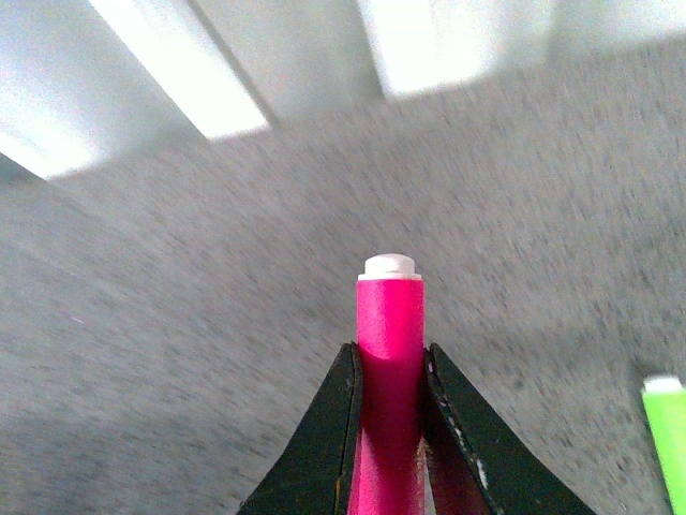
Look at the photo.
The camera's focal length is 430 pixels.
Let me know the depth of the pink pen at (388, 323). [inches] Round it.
3 inches

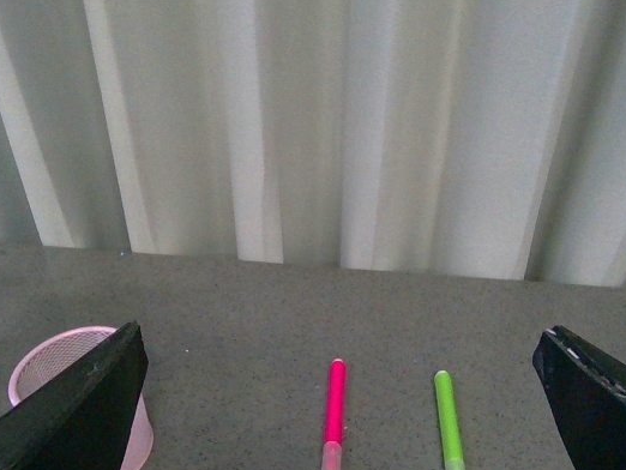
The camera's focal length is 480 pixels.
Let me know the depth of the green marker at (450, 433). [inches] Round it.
16 inches

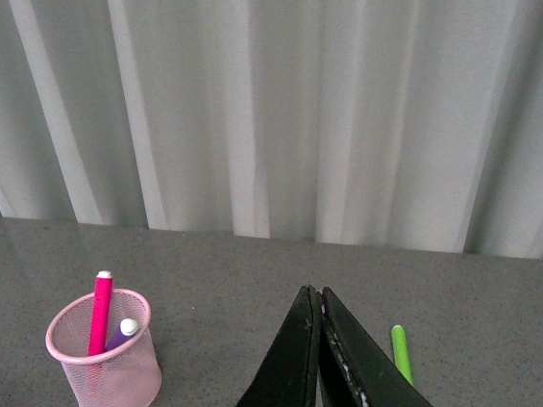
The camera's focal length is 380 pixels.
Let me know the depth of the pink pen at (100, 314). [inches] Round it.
14 inches

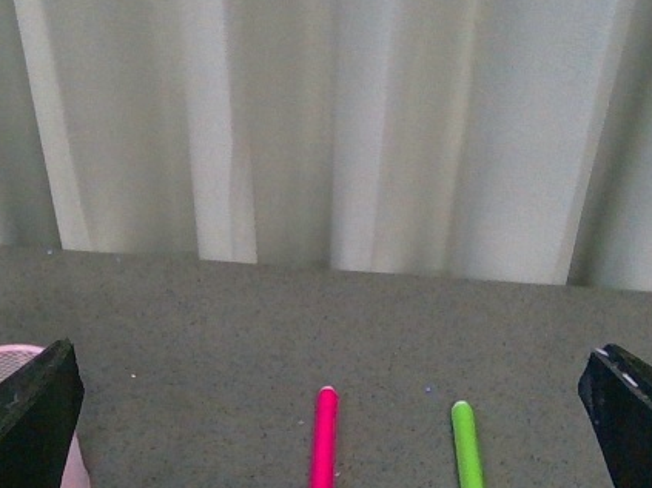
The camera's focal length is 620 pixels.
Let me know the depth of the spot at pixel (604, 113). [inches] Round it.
21 inches

